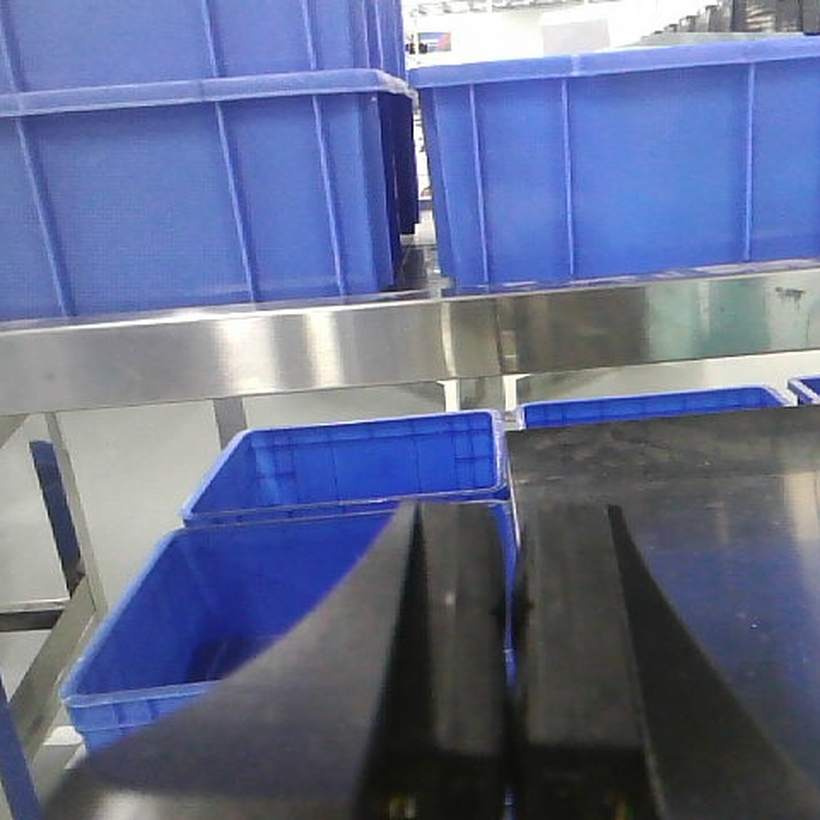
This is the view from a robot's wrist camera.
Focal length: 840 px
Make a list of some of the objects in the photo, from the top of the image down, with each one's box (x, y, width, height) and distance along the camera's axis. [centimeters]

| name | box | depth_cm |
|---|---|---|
| blue plastic crate | [183, 410, 326, 116] | 138.9 |
| large blue plastic bin | [62, 514, 328, 236] | 102.9 |

